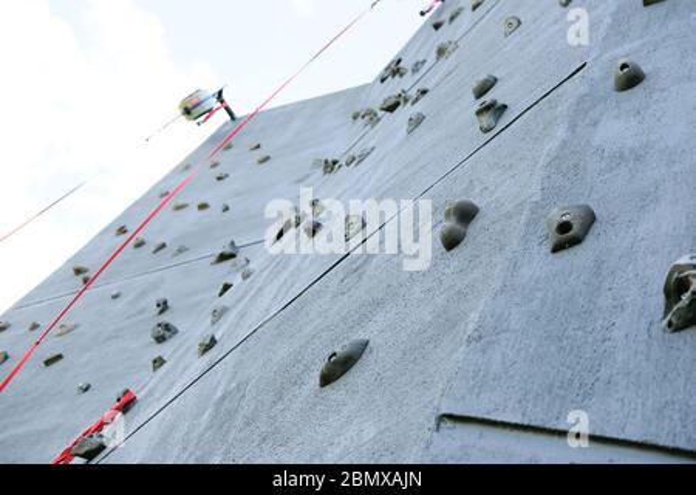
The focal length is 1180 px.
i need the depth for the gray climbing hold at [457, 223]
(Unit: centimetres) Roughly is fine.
294
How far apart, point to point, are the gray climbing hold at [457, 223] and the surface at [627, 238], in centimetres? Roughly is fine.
59
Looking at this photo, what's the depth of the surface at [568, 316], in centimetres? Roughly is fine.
235
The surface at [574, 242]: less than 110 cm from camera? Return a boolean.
false
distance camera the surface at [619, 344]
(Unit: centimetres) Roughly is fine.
223
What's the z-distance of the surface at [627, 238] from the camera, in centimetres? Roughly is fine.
244
